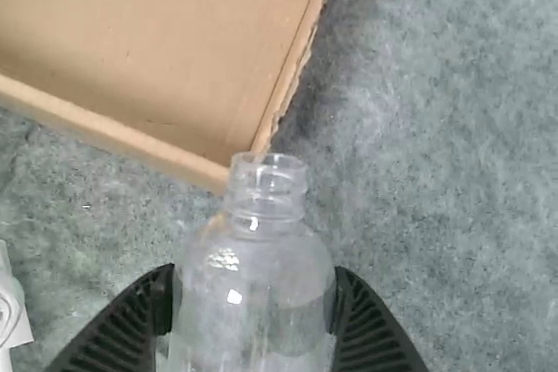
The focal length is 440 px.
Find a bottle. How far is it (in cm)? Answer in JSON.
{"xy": [249, 359], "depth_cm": 12.0}
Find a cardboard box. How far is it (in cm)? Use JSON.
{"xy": [170, 69], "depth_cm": 18.6}
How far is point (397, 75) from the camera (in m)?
0.191
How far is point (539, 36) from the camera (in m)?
0.196
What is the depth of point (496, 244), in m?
0.188
